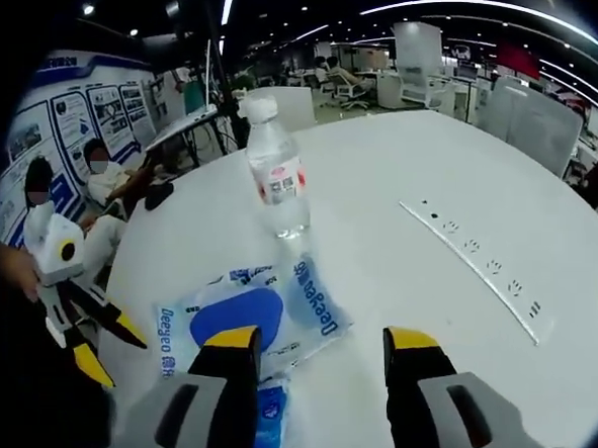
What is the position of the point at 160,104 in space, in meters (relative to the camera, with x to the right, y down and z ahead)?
(-2.823, -2.402, 3.116)

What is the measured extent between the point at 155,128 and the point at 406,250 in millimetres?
4513

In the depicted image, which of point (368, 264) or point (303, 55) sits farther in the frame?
point (303, 55)

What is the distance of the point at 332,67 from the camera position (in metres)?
3.21

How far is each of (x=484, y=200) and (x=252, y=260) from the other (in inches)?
15.69

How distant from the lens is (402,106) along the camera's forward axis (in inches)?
120.61

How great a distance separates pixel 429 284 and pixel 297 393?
178 millimetres

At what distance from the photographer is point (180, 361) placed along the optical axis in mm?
172

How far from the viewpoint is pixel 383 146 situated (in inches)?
18.54

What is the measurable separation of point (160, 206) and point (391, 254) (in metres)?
0.54

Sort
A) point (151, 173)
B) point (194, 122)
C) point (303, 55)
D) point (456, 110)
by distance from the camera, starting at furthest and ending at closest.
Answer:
1. point (303, 55)
2. point (456, 110)
3. point (151, 173)
4. point (194, 122)

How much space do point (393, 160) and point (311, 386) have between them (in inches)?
16.93

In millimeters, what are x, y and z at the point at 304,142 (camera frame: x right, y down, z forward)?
(11, -228, 566)

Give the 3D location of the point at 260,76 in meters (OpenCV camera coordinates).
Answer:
(-1.018, -3.605, 4.261)

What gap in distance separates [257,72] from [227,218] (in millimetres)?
5383

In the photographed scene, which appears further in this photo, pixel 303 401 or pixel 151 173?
pixel 151 173

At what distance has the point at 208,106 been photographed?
22.49 inches

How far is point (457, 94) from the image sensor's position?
7.169ft

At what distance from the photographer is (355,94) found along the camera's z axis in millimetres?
3286

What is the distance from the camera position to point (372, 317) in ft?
0.62

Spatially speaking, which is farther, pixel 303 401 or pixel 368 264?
pixel 368 264

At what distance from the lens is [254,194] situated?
1.323 feet

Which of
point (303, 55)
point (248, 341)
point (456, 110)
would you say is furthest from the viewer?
point (303, 55)
